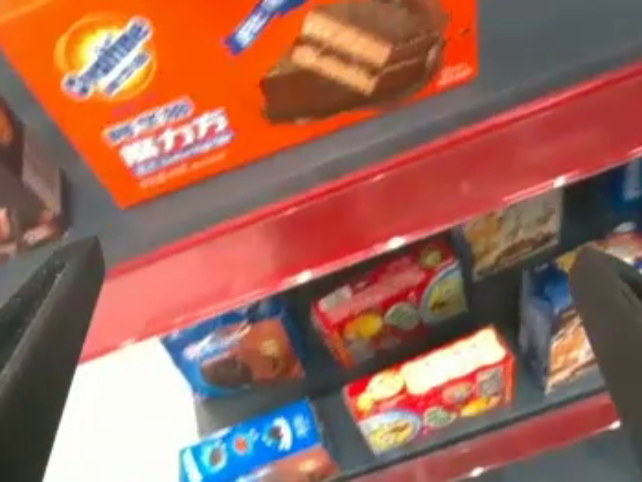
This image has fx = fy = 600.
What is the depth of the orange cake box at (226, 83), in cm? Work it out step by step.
Real size ≈ 17.8 cm
Opposite edges: (26, 83), (458, 83)
Size in the image = 458 - 26 = 432 px
Depth = focal length × real size / size in the image = 600 × 17.8 / 432 = 24.7 cm
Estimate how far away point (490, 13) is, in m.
0.289
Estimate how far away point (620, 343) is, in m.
0.103
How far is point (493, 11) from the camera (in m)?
0.288
